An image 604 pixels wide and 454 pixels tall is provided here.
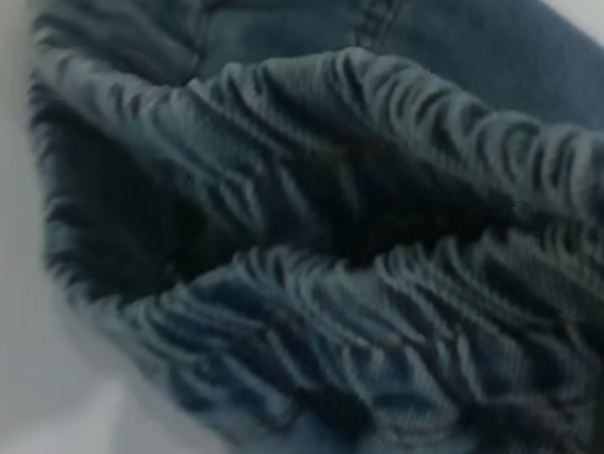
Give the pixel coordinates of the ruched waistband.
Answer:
(424, 164)

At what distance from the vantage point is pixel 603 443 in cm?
12.4

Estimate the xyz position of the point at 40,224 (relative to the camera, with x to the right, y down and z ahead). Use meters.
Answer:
(-0.062, -0.001, 0.248)

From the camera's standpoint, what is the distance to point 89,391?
257 millimetres

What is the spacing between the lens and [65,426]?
25.5 centimetres

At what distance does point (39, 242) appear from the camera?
0.25 m

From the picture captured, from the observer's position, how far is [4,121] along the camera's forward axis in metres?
0.24

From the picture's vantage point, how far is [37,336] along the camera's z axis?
250 mm

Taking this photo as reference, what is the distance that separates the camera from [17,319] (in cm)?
24.7

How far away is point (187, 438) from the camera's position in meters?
0.27

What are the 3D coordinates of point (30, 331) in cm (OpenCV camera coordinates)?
(-6.5, 2.5, 24.9)
